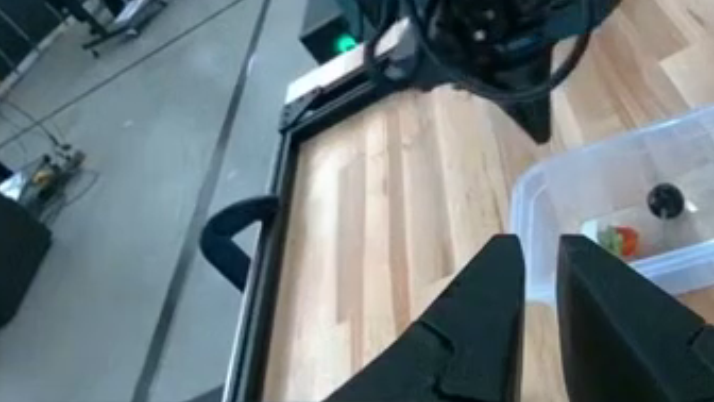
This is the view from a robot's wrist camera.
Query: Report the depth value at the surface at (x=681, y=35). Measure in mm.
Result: 573 mm
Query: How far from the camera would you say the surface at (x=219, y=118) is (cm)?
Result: 380.9 cm
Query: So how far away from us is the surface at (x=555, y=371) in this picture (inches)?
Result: 16.9 in
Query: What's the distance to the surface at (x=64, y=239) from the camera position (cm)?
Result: 384.8 cm
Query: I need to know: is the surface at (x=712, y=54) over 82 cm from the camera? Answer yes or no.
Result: no
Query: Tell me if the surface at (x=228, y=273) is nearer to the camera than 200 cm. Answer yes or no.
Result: yes
